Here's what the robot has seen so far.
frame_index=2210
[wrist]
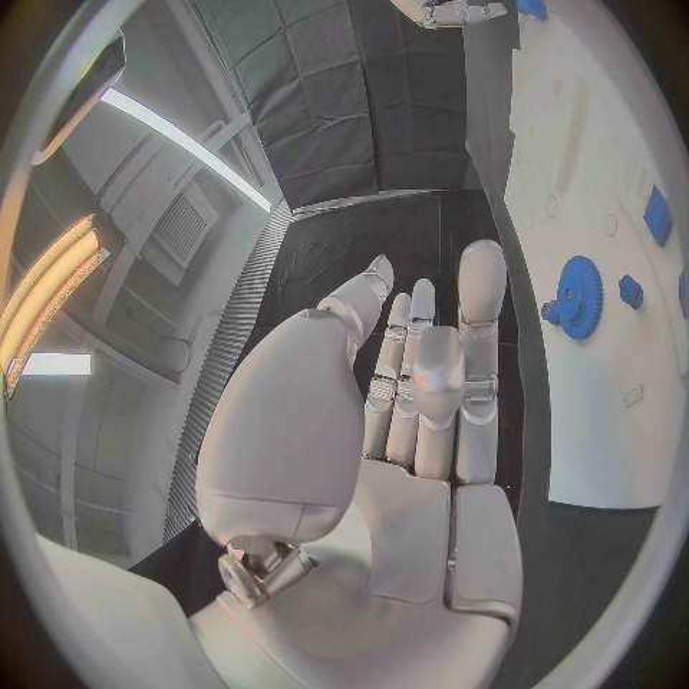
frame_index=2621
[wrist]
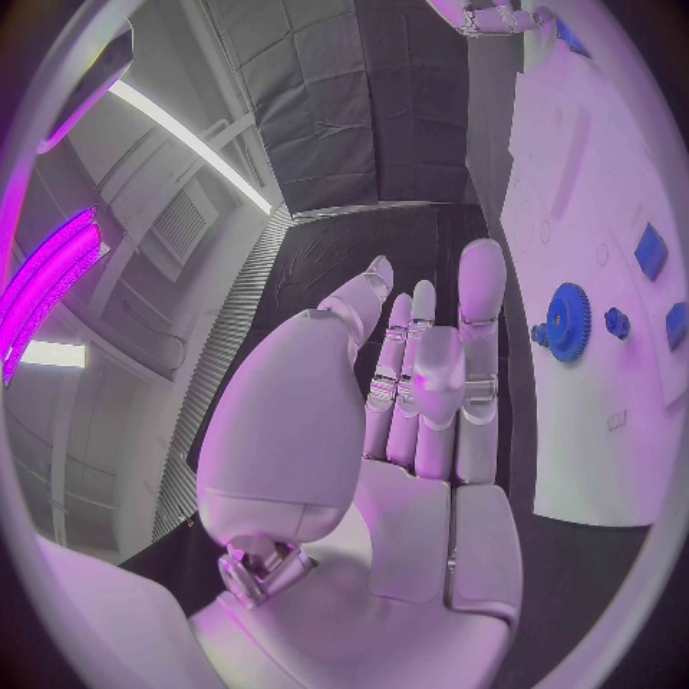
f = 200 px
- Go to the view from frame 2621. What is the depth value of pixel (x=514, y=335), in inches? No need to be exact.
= 9
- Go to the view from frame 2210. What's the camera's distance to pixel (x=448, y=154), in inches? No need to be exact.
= 31
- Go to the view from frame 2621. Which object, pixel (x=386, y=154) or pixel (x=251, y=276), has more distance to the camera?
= pixel (x=251, y=276)
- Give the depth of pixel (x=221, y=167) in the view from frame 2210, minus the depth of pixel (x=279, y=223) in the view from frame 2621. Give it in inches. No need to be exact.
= -18
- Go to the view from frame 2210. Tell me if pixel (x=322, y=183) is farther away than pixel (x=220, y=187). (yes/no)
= no
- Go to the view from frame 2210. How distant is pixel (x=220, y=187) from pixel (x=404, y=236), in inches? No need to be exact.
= 81
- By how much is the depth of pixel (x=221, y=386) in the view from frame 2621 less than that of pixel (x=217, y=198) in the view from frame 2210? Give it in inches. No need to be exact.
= 26
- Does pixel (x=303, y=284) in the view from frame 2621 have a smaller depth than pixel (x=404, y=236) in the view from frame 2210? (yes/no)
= no
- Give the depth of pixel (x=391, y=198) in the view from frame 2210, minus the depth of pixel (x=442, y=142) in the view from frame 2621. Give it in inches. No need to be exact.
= 13
